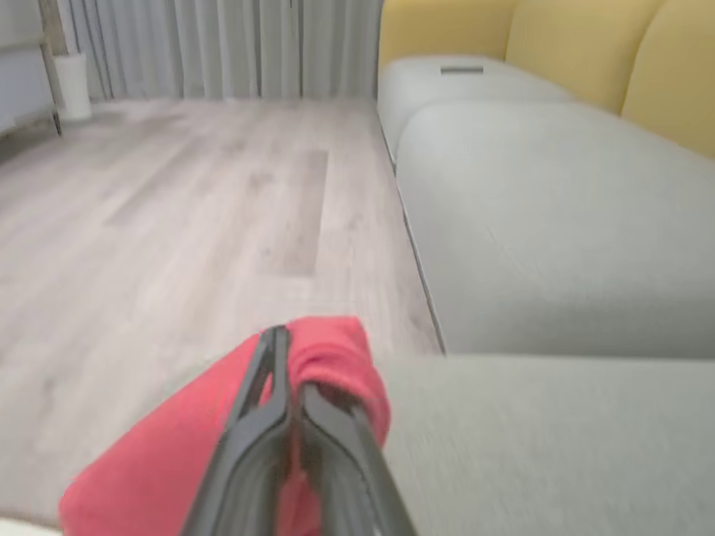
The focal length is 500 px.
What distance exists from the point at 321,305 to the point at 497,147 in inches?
20.30

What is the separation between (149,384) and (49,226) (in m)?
0.990

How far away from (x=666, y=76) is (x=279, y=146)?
1.604 meters

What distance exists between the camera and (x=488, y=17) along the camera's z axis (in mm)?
2655

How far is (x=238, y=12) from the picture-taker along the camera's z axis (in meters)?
3.435

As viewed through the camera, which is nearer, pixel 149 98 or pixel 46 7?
pixel 46 7

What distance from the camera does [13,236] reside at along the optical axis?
1.496 meters

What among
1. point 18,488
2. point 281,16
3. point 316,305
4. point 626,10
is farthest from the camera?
point 281,16

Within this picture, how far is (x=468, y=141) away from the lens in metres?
1.153

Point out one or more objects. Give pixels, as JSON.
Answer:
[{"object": "red cloth", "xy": [130, 522]}]

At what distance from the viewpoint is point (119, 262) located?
1359mm

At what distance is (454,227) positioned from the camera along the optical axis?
3.020 feet

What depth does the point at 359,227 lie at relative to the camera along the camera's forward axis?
163.2 centimetres

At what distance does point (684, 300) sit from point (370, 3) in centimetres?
340.0

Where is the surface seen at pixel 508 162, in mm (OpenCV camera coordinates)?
(279, -198, 988)

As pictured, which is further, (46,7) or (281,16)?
(281,16)

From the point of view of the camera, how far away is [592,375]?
43.3 centimetres

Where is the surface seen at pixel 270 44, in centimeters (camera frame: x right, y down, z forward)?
(-62.4, -158.6, 355.0)
